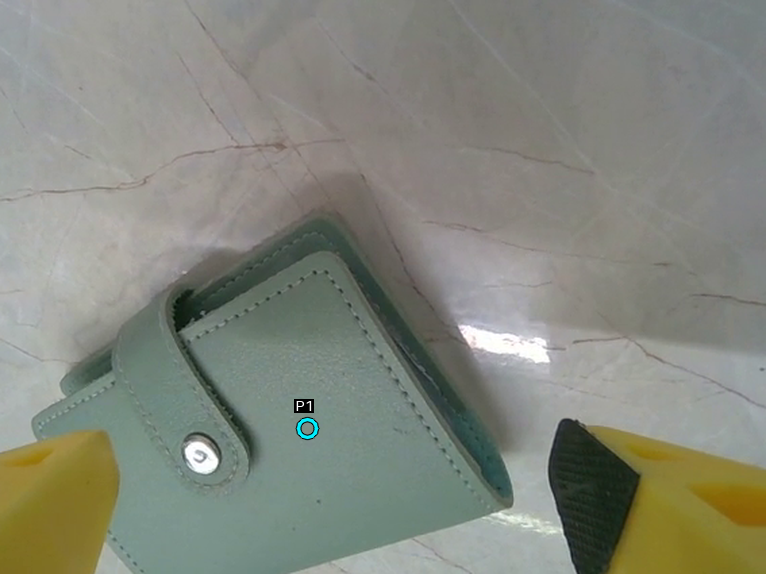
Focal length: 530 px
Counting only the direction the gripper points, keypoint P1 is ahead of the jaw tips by 2 centimetres.
